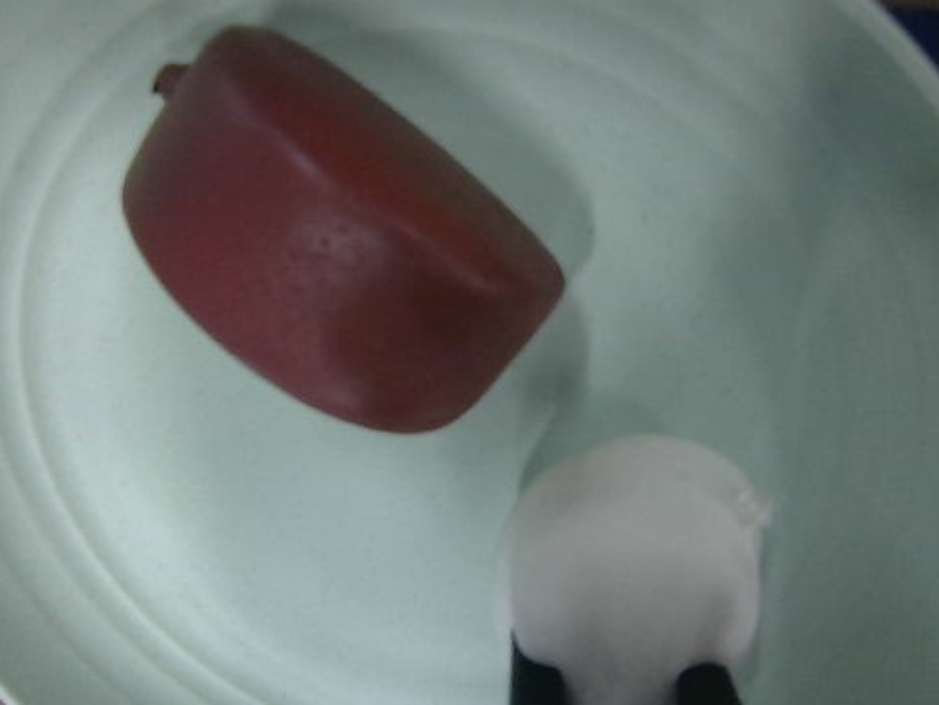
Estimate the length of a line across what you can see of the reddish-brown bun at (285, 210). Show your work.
Real size ≈ 5.8 cm
Endpoints: (162, 111), (495, 378)
Size in the image = √((495 − 162)² + (378 − 111)²) = 427 px
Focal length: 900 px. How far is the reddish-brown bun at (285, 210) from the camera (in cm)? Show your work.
Distance from the camera = focal length × real size ÷ size in the image = 900 × 5.8 ÷ 427 = 12.2 cm
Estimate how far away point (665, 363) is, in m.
0.157
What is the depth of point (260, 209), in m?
0.115
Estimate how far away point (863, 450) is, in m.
0.155
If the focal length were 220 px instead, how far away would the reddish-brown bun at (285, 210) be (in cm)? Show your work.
Distance from the camera = focal length × real size ÷ size in the image = 220 × 5.8 ÷ 427 = 3.0 cm
